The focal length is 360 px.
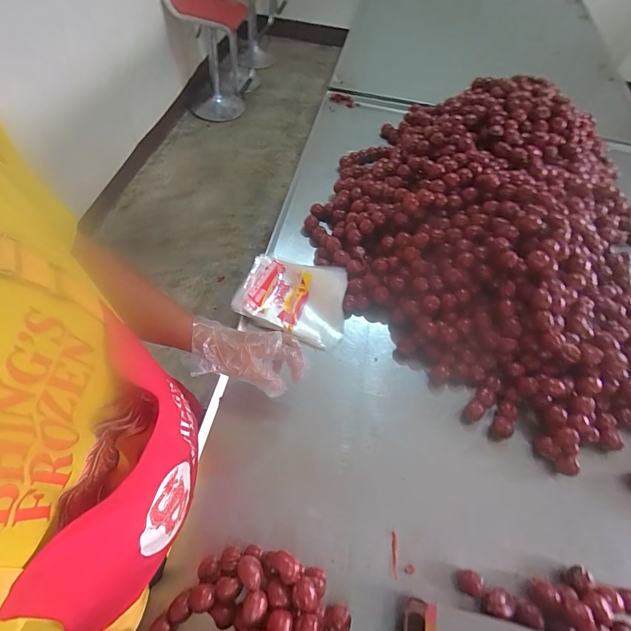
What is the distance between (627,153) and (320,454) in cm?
128.1

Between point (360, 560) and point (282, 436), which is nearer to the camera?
point (360, 560)

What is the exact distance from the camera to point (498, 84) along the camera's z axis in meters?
0.94

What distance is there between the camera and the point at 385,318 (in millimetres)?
781

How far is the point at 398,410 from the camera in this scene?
0.70m

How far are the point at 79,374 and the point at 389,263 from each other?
61.8 cm

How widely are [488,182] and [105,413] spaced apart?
0.82 meters

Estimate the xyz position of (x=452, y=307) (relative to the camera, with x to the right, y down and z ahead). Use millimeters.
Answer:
(267, -18, 733)

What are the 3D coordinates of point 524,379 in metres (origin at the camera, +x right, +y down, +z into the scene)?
(0.379, 0.115, 0.691)

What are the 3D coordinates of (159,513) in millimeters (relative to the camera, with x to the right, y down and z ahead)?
(-151, 189, 350)

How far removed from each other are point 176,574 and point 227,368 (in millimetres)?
343

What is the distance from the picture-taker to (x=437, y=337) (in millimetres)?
731

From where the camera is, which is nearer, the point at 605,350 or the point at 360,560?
the point at 360,560

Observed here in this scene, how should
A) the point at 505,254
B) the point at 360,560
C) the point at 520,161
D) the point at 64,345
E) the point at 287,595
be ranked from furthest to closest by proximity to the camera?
the point at 520,161, the point at 505,254, the point at 360,560, the point at 287,595, the point at 64,345

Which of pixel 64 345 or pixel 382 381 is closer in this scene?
pixel 64 345

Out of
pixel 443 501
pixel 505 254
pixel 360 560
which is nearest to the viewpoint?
pixel 360 560

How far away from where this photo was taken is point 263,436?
66.0 cm

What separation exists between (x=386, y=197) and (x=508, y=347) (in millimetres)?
403

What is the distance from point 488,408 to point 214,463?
513 mm

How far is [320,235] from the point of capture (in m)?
0.87

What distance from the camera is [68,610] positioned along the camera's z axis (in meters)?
0.28

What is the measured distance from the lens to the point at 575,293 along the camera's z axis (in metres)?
0.71

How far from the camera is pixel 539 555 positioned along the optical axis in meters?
0.60
